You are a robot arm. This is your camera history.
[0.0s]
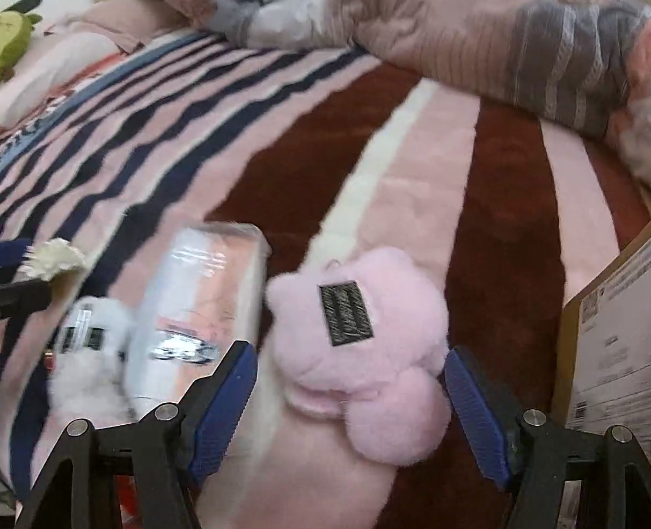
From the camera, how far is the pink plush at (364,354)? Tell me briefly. Somewhere near 11.9 cm.
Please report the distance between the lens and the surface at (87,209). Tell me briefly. Maybe 22.0 cm.
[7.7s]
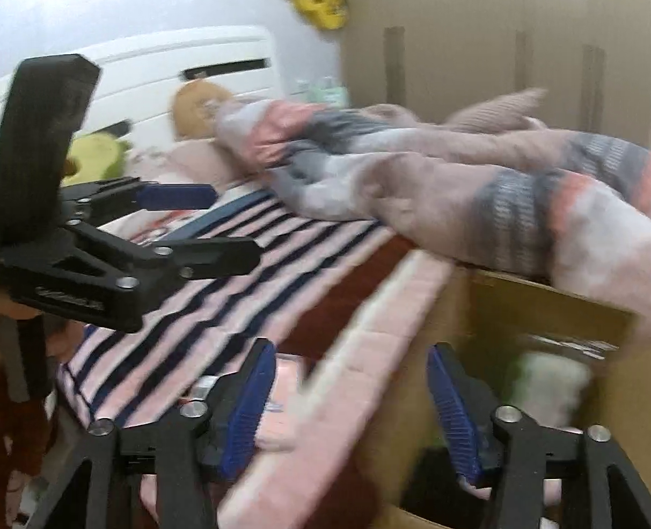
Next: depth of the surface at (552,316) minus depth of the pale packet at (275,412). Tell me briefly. Just about -14.1 cm.
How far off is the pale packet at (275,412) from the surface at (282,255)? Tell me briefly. About 34.7 cm.
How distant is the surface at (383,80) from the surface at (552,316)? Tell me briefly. Straight line: 220.8 cm.
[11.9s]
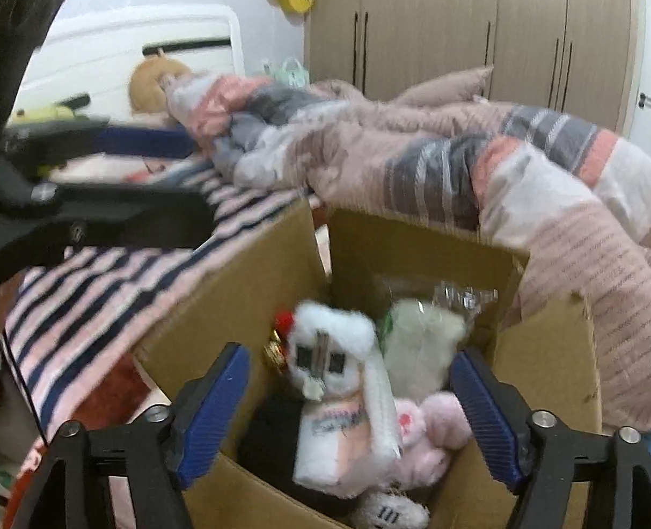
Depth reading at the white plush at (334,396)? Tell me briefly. Maybe 19.6 cm.
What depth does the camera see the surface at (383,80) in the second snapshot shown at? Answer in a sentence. I'd estimate 197.2 cm.
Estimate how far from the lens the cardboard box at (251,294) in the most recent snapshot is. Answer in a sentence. The cardboard box at (251,294) in the most recent snapshot sits about 18.4 cm away.
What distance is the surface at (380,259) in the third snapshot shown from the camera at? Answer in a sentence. The camera is 21.3 cm from the surface at (380,259) in the third snapshot shown.
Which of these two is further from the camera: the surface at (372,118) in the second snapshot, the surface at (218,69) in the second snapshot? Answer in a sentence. The surface at (218,69) in the second snapshot sits farther back.
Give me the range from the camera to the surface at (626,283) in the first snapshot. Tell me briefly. Roughly 9.2 cm.
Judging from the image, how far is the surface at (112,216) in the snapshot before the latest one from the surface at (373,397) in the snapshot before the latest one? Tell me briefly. ~30.7 cm
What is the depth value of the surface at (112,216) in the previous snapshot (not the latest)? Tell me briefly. Depth: 17.4 cm.
